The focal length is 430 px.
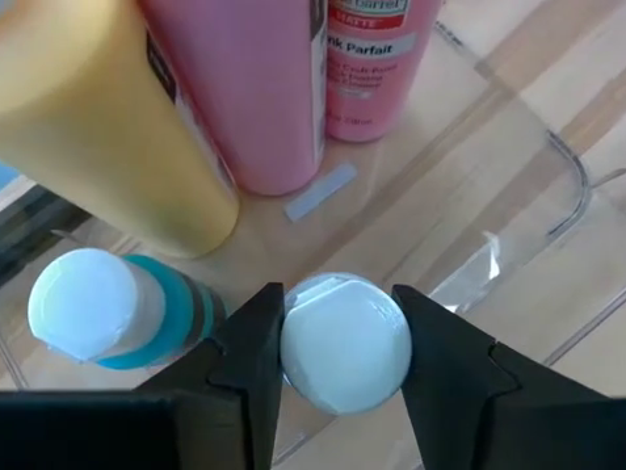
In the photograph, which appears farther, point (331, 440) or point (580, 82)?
point (580, 82)

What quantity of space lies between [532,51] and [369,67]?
13.0 cm

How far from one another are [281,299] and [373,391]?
0.091 feet

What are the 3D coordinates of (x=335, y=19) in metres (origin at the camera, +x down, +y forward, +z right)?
(-0.068, 0.133, 0.007)

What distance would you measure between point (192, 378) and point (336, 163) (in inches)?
6.54

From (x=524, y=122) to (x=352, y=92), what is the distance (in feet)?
0.345

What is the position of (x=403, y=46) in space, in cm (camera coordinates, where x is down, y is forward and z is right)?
(-6.4, 14.5, 3.0)

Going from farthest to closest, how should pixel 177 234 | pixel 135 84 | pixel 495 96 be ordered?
pixel 495 96, pixel 177 234, pixel 135 84

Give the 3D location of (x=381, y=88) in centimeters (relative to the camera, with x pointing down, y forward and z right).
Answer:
(-5.7, 16.6, 2.6)

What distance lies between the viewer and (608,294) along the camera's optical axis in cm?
19.7

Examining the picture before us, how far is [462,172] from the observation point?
21.3 centimetres

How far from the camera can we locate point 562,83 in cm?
22.4

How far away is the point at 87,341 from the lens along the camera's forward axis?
0.096 meters

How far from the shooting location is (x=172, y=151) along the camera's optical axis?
118mm

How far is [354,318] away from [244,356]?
27 millimetres

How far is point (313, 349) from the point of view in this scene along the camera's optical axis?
8.5 centimetres

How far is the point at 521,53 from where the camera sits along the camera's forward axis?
0.752ft

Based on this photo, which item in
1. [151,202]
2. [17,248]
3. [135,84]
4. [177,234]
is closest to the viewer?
[135,84]

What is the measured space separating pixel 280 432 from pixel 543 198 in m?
0.166

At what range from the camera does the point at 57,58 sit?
0.073 metres

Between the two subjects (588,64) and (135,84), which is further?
(588,64)

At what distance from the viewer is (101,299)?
9.8 centimetres

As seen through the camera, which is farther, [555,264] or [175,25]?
[555,264]
